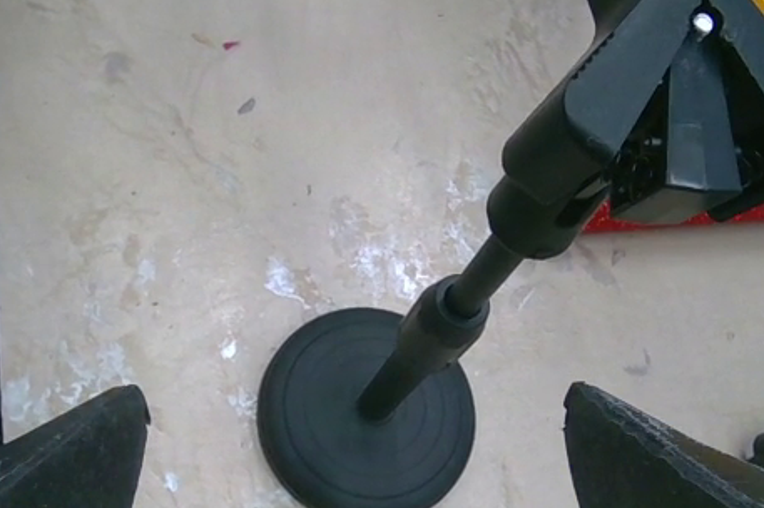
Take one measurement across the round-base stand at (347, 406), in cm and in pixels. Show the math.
Actual size ≈ 10.6 cm
Endpoints: (281, 350), (447, 492)
Size in pixels = √((447 − 281)² + (492 − 350)²) = 218 px
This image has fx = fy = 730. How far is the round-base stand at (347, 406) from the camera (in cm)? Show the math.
Depth = focal length × actual size ÷ size in pixels = 730 × 10.6 ÷ 218 = 35.5 cm
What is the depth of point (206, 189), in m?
0.398
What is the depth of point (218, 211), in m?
0.394
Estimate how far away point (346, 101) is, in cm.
44.0
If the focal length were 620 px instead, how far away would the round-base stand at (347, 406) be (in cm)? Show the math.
Depth = focal length × actual size ÷ size in pixels = 620 × 10.6 ÷ 218 = 30.1 cm
